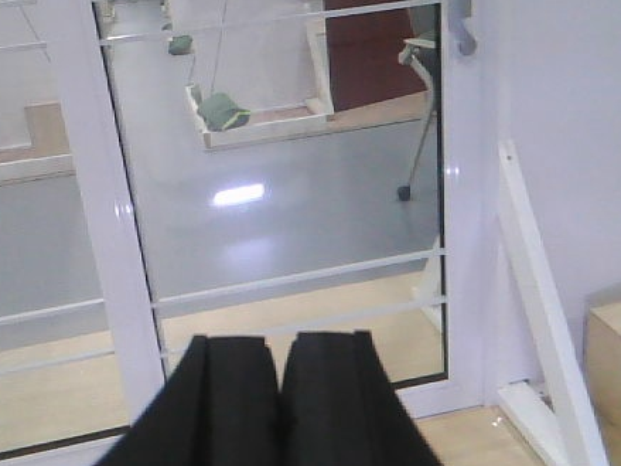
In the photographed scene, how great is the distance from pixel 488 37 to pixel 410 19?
5.53 inches

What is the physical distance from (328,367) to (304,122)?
3.627 ft

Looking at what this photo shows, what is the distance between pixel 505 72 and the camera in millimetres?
1230

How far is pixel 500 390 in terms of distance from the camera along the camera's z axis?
149.1cm

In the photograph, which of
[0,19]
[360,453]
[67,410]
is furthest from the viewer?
[67,410]

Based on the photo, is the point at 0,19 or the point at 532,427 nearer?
the point at 0,19

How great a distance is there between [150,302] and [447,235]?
1.839ft

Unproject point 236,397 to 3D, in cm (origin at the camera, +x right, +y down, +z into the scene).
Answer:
(-1.1, 2.4, 10.1)

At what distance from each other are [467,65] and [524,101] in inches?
5.24

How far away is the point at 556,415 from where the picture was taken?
1.29 m

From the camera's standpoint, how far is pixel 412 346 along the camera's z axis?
1.42m

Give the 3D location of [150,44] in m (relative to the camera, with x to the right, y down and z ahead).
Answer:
(-0.253, -0.298, 1.086)

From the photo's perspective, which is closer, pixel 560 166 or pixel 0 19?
pixel 0 19

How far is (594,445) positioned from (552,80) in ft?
2.06

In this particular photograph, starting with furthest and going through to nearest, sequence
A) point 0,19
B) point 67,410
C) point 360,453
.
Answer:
point 67,410 → point 0,19 → point 360,453

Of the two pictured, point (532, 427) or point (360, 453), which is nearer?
point (360, 453)

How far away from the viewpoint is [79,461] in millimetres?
1308

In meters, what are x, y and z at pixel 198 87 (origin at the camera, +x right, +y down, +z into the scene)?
(-0.182, -0.238, 1.126)

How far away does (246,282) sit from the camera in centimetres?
127.1

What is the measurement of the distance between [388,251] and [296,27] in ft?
1.48

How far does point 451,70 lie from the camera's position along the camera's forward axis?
1207 millimetres

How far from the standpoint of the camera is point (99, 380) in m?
1.30

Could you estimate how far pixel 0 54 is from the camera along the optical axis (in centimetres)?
104.1
